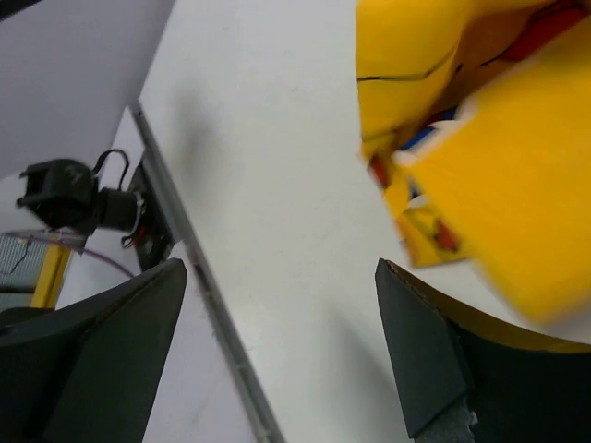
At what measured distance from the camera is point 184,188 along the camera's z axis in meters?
0.48

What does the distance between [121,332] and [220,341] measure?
10.83 inches

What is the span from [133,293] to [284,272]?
0.661 ft

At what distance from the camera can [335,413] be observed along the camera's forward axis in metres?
0.24

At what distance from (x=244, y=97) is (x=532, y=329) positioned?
1.119 ft

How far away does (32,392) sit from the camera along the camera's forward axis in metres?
0.06

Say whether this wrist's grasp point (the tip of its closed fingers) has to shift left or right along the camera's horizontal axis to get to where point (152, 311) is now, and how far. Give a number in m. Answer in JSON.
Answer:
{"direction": "left", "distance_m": 0.040}

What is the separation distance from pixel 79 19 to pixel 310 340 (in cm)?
68.8

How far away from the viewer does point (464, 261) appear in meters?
0.19

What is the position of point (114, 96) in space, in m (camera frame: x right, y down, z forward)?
(-0.363, -0.262, 0.719)

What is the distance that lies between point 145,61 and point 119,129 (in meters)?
0.15

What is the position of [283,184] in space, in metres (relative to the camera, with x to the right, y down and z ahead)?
(-0.010, -0.038, 0.320)

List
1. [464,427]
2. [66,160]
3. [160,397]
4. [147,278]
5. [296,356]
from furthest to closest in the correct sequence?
[66,160], [160,397], [296,356], [147,278], [464,427]

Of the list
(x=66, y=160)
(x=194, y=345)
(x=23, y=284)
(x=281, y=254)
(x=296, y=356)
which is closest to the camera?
(x=296, y=356)

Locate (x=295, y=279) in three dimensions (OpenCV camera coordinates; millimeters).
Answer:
(-1, 42, 289)

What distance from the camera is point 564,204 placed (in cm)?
14.7

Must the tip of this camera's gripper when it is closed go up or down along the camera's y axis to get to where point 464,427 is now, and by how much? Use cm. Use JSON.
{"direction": "down", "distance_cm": 2.6}

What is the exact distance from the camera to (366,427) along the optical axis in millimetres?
221

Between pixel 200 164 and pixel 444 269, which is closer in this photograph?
pixel 444 269

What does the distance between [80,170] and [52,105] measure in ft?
1.02

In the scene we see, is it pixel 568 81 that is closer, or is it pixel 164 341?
pixel 164 341

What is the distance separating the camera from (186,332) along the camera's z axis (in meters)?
0.41

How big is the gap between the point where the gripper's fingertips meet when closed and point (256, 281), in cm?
18.3

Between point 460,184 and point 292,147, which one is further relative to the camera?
point 292,147

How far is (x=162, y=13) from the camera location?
26.39 inches

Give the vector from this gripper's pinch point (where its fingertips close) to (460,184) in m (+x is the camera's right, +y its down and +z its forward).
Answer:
(0.087, -0.038, 0.027)

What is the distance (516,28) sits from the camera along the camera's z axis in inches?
7.21
